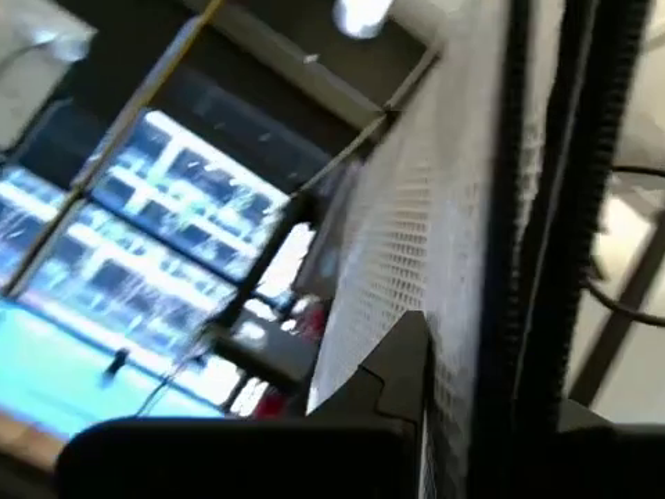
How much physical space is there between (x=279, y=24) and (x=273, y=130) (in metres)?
0.672

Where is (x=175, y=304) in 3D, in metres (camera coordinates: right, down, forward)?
(-1.004, 0.353, 2.979)

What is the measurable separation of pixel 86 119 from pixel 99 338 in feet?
4.305

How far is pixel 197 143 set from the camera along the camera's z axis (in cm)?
296.7

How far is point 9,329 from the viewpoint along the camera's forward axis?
2464mm

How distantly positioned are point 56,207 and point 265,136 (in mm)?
1307

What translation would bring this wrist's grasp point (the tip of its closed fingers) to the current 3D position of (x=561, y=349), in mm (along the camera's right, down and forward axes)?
(11, -7, -51)

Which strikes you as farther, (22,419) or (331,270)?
(331,270)

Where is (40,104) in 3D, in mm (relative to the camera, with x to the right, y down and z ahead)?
(-1591, -794, 2599)

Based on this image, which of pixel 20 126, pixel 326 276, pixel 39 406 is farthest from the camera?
pixel 20 126

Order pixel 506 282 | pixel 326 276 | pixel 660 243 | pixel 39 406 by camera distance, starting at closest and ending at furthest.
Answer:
pixel 506 282
pixel 660 243
pixel 326 276
pixel 39 406

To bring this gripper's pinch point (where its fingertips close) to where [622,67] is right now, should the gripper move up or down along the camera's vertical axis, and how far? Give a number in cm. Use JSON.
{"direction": "up", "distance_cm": 4.3}

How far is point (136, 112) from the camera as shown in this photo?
280.4cm

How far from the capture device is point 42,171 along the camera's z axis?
273.5 centimetres

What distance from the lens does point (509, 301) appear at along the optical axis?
6.3cm

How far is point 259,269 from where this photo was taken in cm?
112.6

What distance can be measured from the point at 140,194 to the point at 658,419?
12.197 ft

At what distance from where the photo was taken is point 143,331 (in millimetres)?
2942

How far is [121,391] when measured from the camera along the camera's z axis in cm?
250.0

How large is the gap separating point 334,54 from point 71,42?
150.9cm

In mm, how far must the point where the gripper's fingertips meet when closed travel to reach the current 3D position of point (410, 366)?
35

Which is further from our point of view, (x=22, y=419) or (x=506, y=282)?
(x=22, y=419)

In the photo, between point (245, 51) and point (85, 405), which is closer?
point (85, 405)

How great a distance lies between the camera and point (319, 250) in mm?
1067

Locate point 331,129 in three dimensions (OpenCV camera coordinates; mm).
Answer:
(2, -818, 3085)

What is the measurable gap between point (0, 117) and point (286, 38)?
5.458ft

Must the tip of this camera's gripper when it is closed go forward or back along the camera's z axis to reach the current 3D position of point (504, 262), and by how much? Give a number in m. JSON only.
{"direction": "back", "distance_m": 0.044}
